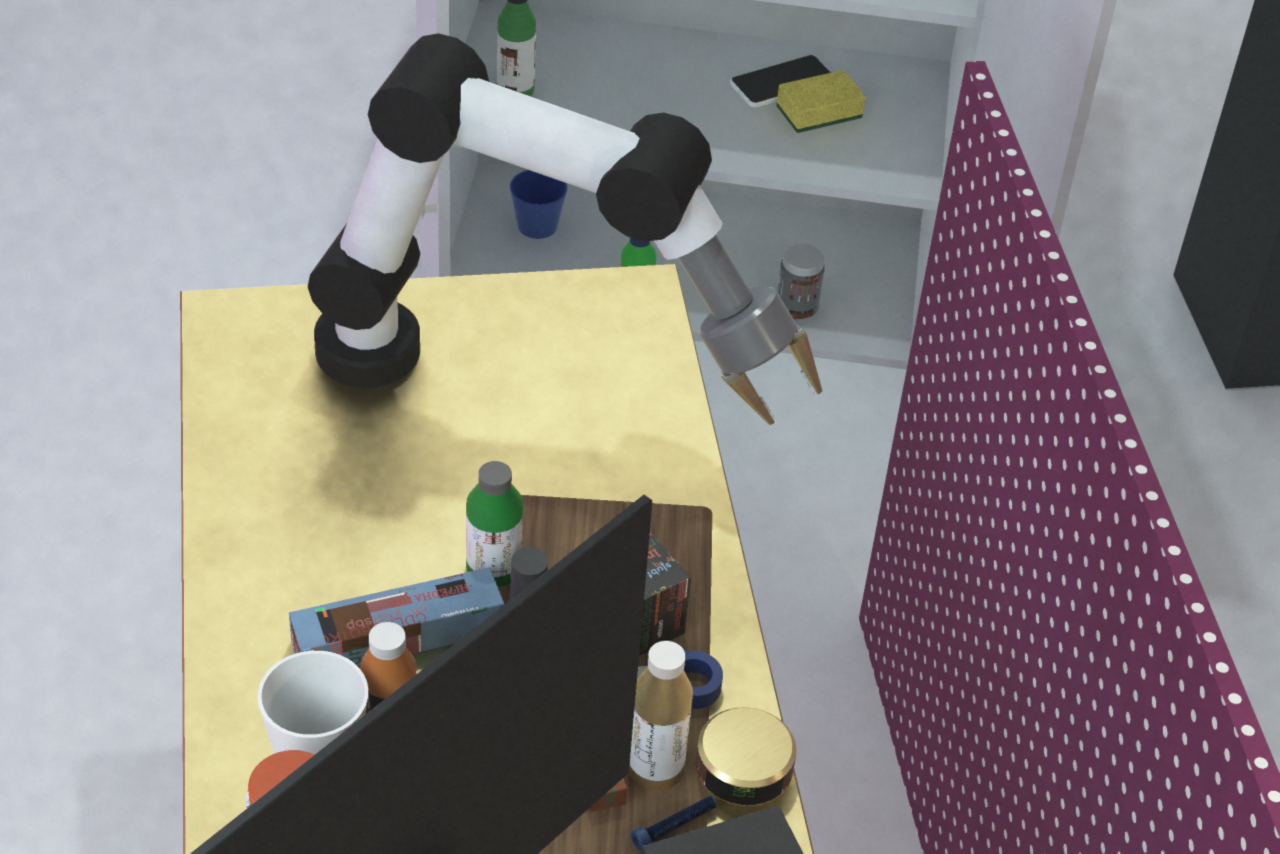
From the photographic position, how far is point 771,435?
10.380ft

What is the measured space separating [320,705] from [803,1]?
4.242ft

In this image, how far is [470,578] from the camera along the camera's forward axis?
80.92 inches

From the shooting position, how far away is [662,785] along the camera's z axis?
1.95 meters

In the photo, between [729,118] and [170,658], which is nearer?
[170,658]

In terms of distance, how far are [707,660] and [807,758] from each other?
2.572ft

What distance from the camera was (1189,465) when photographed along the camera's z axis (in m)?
3.17

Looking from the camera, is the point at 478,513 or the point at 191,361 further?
the point at 191,361

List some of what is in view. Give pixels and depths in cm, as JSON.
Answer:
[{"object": "cup", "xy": [311, 700], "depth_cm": 193.2}, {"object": "bolt", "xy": [671, 822], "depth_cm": 191.4}]

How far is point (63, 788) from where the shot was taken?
2687mm

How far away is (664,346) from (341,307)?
0.34m

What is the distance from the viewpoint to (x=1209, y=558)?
3046mm

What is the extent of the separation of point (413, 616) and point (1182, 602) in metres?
0.67

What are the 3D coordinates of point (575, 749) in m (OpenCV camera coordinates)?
(-0.048, 0.238, 1.680)

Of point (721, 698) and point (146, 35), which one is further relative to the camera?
point (146, 35)

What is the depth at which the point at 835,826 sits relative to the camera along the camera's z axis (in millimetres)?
2709

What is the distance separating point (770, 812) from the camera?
1883mm

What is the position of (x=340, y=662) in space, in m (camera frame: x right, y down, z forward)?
(-0.250, 0.197, 1.899)
